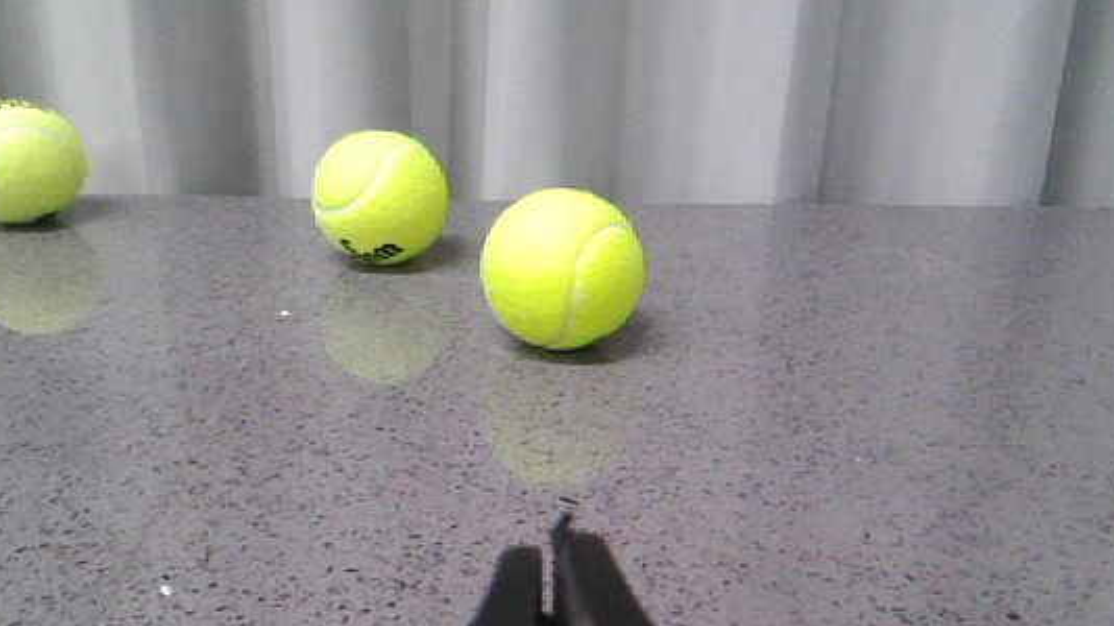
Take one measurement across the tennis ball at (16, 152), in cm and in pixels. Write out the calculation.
Real size ≈ 6.4 cm
Edge pixels: (16, 101), (16, 222)
Size in the image = 222 − 101 = 121 px
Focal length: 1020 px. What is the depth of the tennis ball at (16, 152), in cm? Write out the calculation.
Distance from the camera = focal length × real size ÷ size in the image = 1020 × 6.4 ÷ 121 = 54.0 cm
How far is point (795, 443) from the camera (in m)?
0.366
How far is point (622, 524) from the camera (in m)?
0.313
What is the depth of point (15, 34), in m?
0.632
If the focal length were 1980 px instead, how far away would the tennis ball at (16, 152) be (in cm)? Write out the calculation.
Distance from the camera = focal length × real size ÷ size in the image = 1980 × 6.4 ÷ 121 = 104.7 cm
